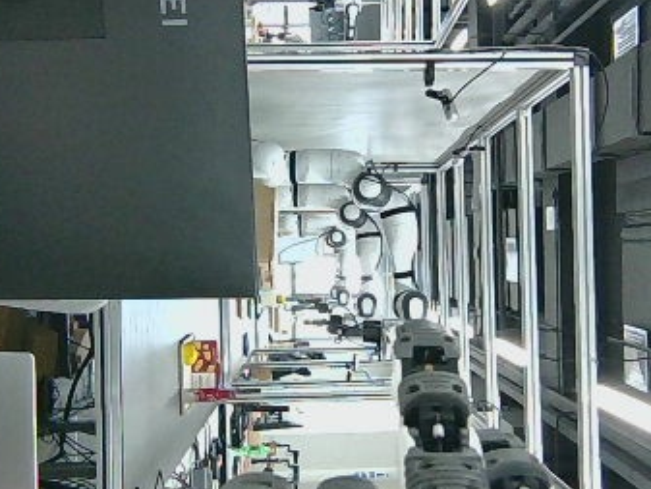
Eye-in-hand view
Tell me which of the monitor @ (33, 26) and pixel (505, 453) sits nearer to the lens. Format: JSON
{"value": "pixel (505, 453)"}
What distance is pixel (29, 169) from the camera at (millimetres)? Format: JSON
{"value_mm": 705}
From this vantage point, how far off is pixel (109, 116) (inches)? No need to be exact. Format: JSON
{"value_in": 27}
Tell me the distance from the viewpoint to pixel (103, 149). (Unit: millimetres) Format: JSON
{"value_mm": 696}
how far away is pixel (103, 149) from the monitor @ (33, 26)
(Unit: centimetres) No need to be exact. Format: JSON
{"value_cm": 10}
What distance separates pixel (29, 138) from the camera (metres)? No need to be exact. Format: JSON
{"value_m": 0.70}
